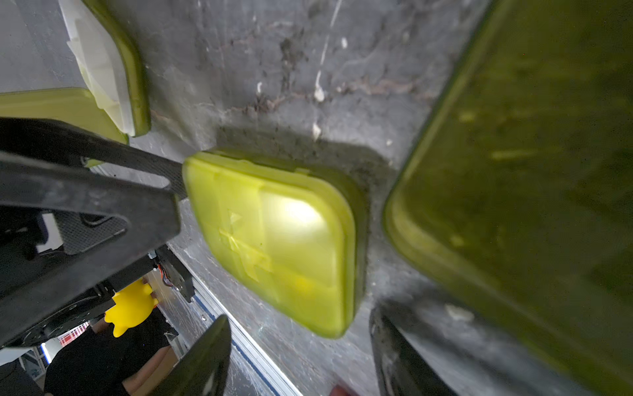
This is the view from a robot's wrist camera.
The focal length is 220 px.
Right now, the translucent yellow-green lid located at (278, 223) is 0.045 m from the gripper tips.
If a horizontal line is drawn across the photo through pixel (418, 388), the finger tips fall above it.
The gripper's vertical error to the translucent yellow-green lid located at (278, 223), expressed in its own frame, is 0.043 m up.
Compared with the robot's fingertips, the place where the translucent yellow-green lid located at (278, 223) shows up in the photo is higher.
